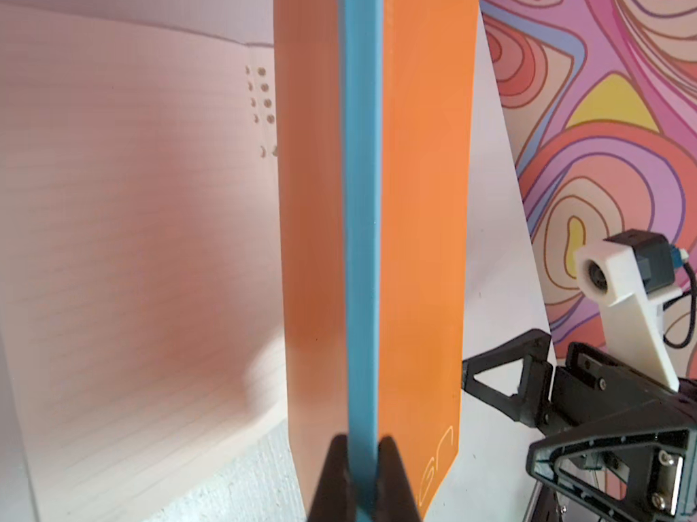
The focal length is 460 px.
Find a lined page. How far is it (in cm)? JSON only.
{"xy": [120, 158], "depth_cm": 21.2}
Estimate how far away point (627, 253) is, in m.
0.273
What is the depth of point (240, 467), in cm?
24.1
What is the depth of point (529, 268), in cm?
65.2
